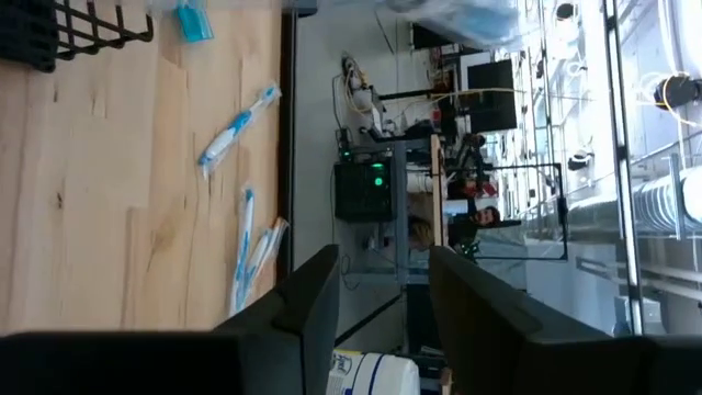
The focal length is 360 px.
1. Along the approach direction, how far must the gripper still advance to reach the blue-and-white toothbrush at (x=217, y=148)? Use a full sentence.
To be level with the blue-and-white toothbrush at (x=217, y=148), the gripper must still advance 0.305 m.
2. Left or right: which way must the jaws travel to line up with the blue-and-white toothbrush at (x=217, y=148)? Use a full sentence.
With the gripper as reference, the blue-and-white toothbrush at (x=217, y=148) sits to the left.
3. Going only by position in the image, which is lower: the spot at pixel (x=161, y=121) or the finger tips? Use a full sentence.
The finger tips are lower in the image.
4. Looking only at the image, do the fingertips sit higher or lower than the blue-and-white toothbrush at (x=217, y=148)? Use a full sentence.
In the image, the fingertips appear lower than the blue-and-white toothbrush at (x=217, y=148).
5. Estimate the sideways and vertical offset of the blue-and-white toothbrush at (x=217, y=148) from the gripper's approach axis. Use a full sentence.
Aligning the claw with the blue-and-white toothbrush at (x=217, y=148) in the gripper frame takes 0.164 m left and 0.033 m down.
